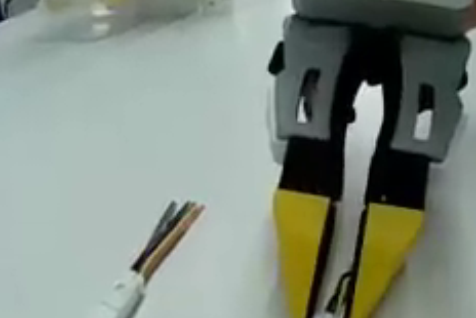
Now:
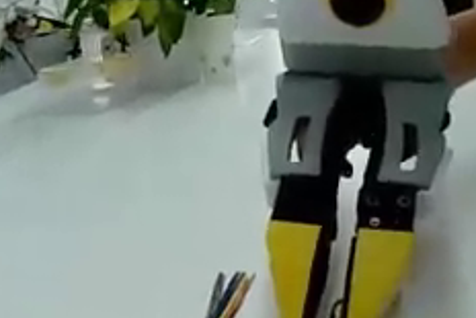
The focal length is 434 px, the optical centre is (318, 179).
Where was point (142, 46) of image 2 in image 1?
out of view
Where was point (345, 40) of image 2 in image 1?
moved
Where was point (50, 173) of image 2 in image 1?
[37, 100]
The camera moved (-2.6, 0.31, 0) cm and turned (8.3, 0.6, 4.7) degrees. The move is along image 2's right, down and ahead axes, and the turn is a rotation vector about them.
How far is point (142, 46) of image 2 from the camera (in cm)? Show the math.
Match in image 1: out of view, so can't triangulate
Depth ≈ 63.5 cm
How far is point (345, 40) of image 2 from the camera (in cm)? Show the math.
Match in image 1: it moved, so can't triangulate
Depth ≈ 18.7 cm
